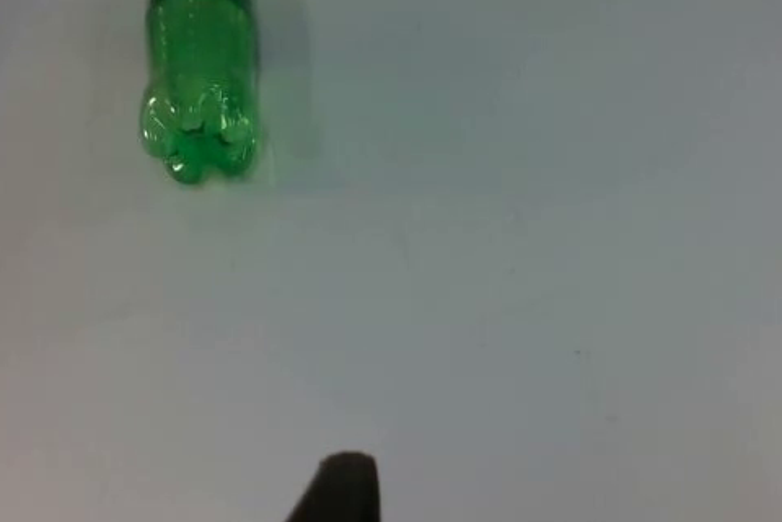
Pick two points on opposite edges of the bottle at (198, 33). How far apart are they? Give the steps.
Actual span: about 6.0 cm
Edge pixels: (147, 33), (254, 33)
Span in pixels = 254 - 147 = 107 px
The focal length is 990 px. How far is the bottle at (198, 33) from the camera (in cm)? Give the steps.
Depth = focal length * actual span / span in pixels = 990 * 6.0 / 107 = 55.5 cm
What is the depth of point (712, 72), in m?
0.591
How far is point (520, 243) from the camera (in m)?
0.512
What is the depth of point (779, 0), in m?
0.632
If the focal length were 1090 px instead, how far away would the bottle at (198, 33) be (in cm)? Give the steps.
Depth = focal length * actual span / span in pixels = 1090 * 6.0 / 107 = 61.1 cm
